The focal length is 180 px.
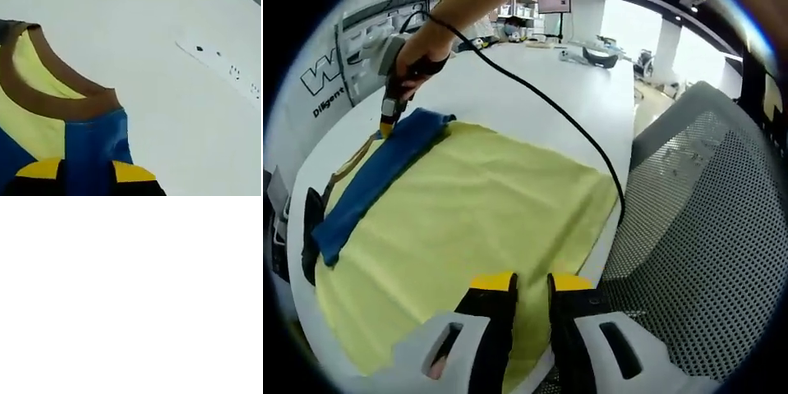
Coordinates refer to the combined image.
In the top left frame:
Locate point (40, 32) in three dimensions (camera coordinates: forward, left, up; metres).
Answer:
(0.176, 0.097, 0.072)

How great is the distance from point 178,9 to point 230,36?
10.5 cm

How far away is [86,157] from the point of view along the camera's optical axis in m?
0.117

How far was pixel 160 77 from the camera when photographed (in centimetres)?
18.5

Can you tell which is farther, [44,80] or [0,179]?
[44,80]

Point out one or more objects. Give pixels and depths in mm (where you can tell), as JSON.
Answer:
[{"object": "blue sleeve", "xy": [94, 142], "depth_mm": 124}, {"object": "white power strip", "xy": [244, 85]}, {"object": "brown collar", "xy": [46, 91], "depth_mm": 140}]

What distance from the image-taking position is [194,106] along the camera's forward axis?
0.176 metres

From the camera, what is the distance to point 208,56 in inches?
8.98

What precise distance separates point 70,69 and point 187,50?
0.482 feet

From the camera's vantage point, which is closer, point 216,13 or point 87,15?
point 87,15

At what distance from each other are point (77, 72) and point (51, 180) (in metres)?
0.109

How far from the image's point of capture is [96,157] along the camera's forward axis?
0.118 m

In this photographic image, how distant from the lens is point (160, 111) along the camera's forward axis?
0.537 feet

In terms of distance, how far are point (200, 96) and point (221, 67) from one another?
0.232ft

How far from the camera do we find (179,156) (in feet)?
0.475

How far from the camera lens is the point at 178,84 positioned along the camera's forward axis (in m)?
0.186

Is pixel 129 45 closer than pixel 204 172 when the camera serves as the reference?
No

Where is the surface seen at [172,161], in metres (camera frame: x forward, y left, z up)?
(0.141, -0.036, -0.051)
